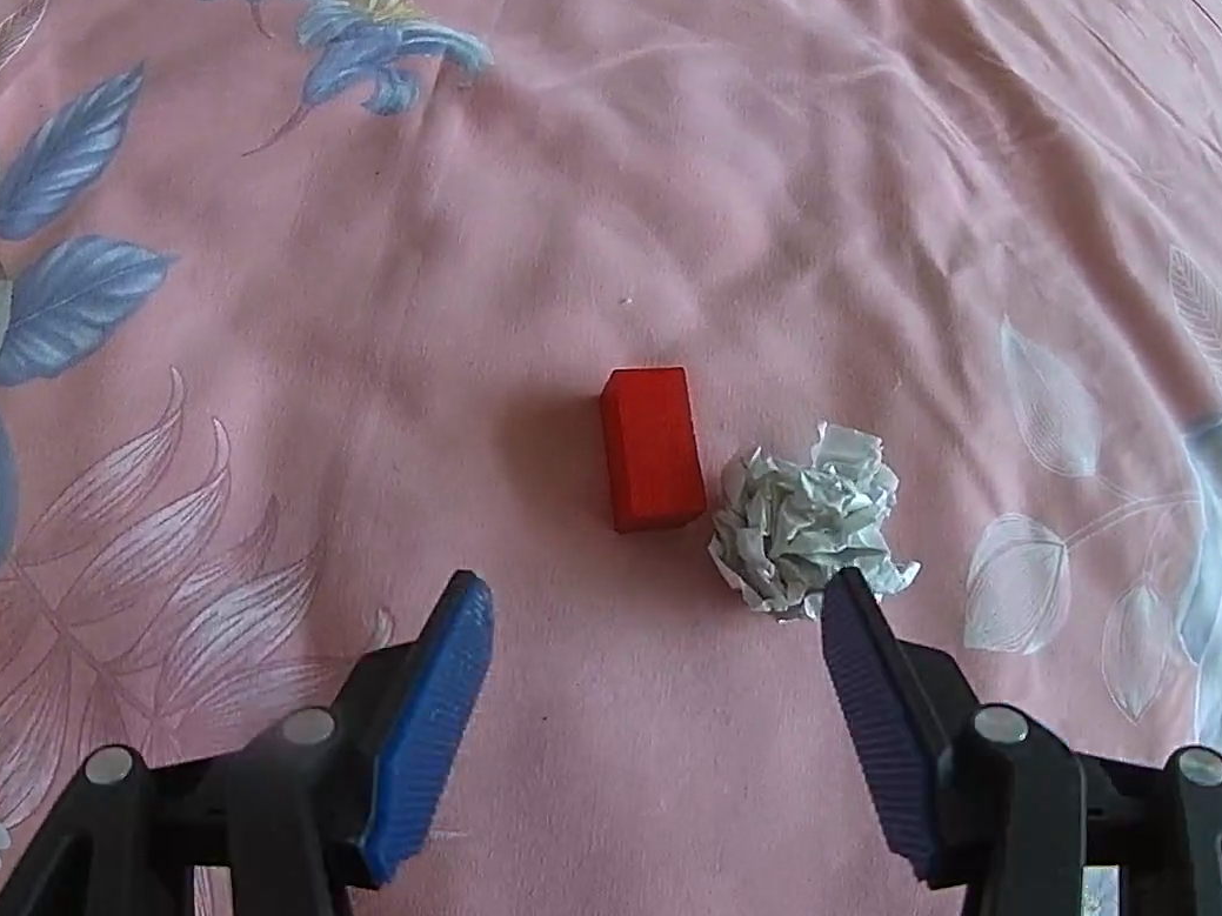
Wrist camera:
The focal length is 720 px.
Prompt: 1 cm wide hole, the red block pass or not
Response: No

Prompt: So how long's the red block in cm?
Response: 4.1 cm

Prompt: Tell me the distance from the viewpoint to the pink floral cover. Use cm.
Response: 20.1 cm

